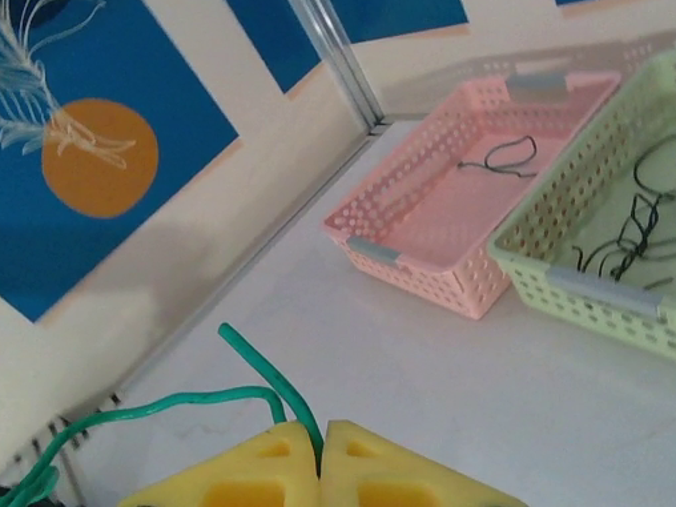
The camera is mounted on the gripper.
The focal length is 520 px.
How much larger is the depth of the surface at column 339, row 157 than that of the surface at column 619, row 31?
[A] 0.383 metres
[B] 0.248 metres
[A] 0.383 metres
How much larger is the depth of the surface at column 28, row 373 than that of the surface at column 477, row 304?
[A] 0.417 metres
[B] 1.465 metres
[C] 0.222 metres
[D] 0.781 metres
[C] 0.222 metres
How much larger is the depth of the surface at column 15, row 289 than that of the surface at column 236, row 417?
[A] 0.112 metres
[B] 0.055 metres
[A] 0.112 metres
Is the gap between the camera and the surface at column 470, row 426 smaller than 0.9 metres?
[A] No
[B] Yes
[B] Yes
